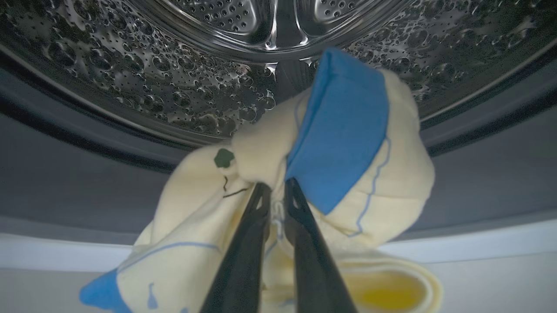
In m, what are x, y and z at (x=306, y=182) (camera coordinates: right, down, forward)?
(0.013, 0.014, 0.095)

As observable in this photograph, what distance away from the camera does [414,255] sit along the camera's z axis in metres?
0.210

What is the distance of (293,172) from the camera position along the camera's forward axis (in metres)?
0.094

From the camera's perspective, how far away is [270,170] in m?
0.095

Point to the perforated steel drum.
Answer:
(174, 65)

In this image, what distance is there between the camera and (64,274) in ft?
0.530

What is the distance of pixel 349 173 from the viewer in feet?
0.299

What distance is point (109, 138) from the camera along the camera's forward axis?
0.146 metres

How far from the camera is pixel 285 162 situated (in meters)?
0.096

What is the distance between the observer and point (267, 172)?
0.312ft
